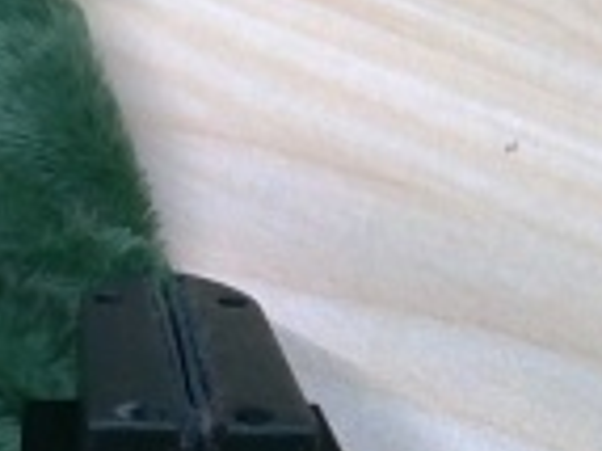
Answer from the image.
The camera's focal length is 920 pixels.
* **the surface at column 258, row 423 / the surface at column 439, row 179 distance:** 75 mm
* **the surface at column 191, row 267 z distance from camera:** 128 mm
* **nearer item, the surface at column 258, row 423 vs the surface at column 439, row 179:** the surface at column 258, row 423
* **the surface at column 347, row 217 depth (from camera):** 136 mm
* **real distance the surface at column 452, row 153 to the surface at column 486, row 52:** 21 mm
